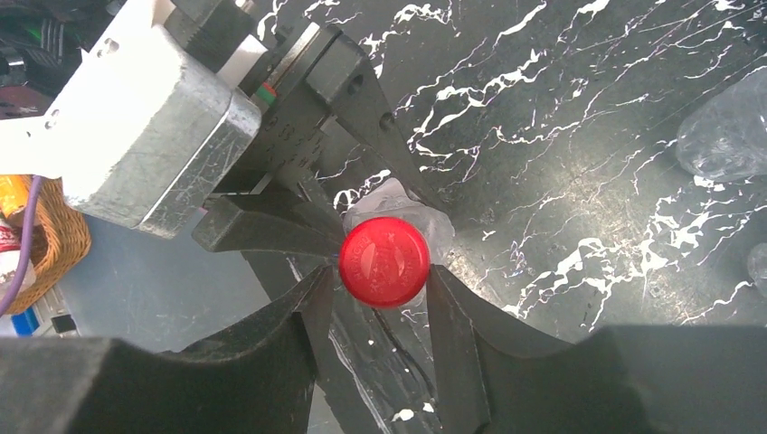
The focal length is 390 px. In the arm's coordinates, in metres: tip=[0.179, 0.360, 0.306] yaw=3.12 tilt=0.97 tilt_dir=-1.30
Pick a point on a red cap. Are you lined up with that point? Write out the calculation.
Red cap: pixel (384, 249)
Going straight down, the gripper lands at: (379, 271)
Error right in the image: about 0.008 m
Error up in the image: about 0.008 m
Image right, in the arm's axes = (cos(yaw), sin(yaw)) = (cos(3.12), sin(3.12)) = (-1.000, 0.022)
Image up, in the arm's axes = (-sin(yaw), cos(yaw)) = (-0.022, -1.000)
Move = error right * image right + error up * image up = 0.008 * (-1.000, 0.022) + 0.008 * (-0.022, -1.000) = (-0.008, -0.008) m
New position = tip + move = (0.179, 0.360) + (-0.008, -0.008) = (0.171, 0.352) m
Length of the move = sqrt((-0.008)^2 + (-0.008)^2) = 0.011 m
Lined up (within 0.02 m)? 0.011 < 0.02, so yes
